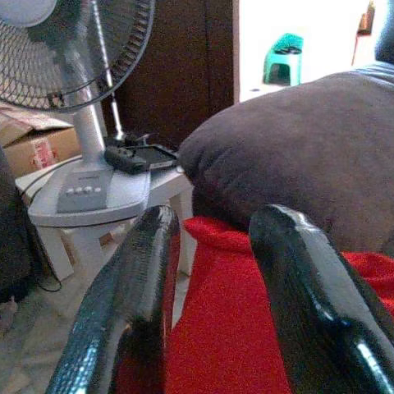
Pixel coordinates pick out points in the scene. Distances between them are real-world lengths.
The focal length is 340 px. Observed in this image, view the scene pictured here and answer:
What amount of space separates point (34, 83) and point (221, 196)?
0.363 meters

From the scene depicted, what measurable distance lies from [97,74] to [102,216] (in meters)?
0.252

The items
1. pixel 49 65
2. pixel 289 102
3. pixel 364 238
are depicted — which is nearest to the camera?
pixel 364 238

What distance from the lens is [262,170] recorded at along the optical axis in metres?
0.362

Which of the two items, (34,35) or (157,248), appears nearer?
(157,248)

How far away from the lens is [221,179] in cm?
39.0

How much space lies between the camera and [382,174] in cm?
38.8

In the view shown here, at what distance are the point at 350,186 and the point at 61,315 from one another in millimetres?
806

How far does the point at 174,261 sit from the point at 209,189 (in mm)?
327

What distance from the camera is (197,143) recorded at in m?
0.415

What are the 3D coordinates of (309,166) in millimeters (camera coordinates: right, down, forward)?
(120, -33, 355)

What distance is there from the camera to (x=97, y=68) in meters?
0.529

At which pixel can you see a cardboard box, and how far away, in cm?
[31, 145], 88.1 cm

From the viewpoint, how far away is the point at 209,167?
40.0 centimetres

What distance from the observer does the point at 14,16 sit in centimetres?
40.7

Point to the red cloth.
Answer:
[258, 328]

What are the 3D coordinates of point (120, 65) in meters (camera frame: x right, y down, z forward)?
(-0.122, -0.208, 0.525)

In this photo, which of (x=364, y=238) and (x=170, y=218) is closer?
(x=170, y=218)

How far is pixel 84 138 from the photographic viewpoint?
2.298 feet
